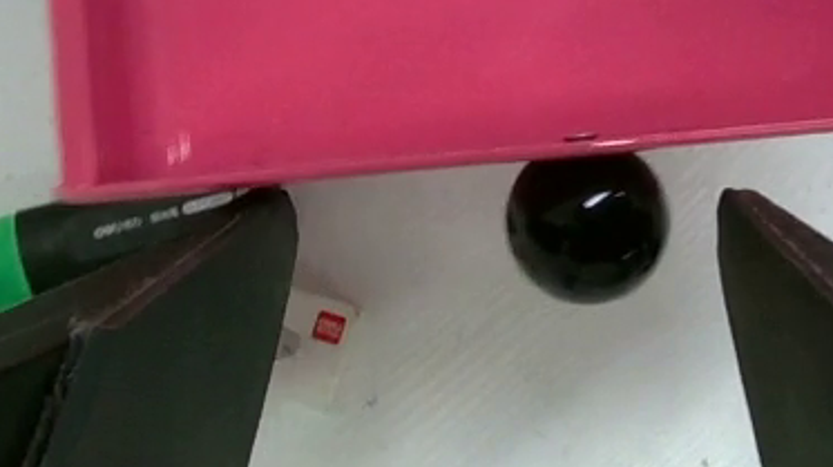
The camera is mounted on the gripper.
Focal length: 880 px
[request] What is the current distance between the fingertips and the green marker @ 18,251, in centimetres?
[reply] It measures 17.0 centimetres.
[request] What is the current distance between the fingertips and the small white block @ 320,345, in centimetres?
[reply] It measures 13.8 centimetres.
